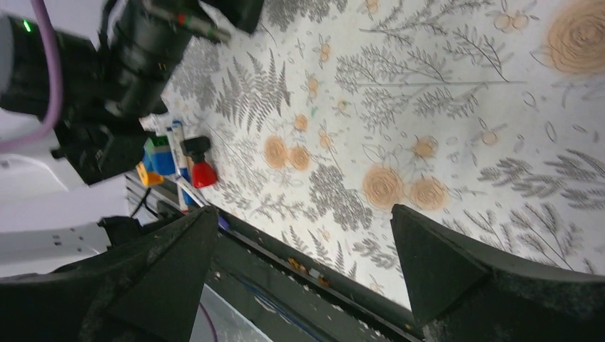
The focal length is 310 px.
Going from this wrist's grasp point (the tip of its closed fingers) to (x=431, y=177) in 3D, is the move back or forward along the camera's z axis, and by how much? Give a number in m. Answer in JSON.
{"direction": "forward", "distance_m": 0.102}

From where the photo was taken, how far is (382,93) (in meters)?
0.27

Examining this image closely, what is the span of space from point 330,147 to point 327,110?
0.04m

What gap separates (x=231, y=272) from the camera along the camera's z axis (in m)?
0.49

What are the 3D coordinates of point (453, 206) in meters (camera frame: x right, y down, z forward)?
(0.117, 0.026, 0.244)

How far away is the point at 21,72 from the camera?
215 millimetres

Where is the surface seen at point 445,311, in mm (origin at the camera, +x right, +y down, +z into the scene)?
(43, 42, 93)

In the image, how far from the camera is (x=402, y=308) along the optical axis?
0.30 metres

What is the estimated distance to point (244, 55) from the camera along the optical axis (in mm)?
385

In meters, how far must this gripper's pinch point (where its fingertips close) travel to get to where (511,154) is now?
0.16

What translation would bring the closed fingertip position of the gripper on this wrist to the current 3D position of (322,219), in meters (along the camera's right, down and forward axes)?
(0.019, 0.031, 0.192)

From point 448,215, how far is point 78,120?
1.076 ft

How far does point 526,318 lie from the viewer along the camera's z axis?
59 mm

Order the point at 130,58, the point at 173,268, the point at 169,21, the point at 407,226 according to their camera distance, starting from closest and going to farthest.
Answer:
1. the point at 173,268
2. the point at 407,226
3. the point at 169,21
4. the point at 130,58

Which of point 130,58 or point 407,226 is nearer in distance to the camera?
point 407,226

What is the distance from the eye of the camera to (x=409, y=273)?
126 mm

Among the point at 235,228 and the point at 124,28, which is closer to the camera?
the point at 124,28

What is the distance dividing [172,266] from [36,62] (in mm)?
219

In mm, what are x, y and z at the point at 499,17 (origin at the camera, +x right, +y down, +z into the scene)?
(129, -104, 202)

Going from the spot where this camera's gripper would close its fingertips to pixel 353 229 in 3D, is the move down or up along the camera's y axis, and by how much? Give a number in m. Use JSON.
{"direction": "down", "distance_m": 0.037}

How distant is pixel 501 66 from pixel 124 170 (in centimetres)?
35.4

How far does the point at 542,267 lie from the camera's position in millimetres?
75

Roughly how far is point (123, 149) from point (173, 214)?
30.5 cm

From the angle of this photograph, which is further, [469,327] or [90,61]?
[90,61]

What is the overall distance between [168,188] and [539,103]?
0.60m

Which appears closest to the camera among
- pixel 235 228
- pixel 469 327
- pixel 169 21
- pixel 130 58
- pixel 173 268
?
pixel 469 327

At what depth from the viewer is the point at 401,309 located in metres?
0.30
